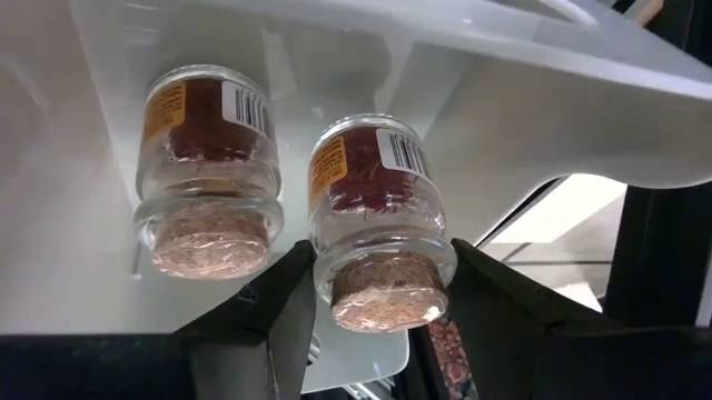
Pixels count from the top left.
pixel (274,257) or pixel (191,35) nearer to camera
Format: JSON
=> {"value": "pixel (191,35)"}
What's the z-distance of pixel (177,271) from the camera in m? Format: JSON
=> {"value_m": 0.099}
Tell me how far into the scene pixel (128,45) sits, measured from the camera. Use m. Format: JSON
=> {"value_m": 0.105}
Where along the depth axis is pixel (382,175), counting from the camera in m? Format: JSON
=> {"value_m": 0.097}
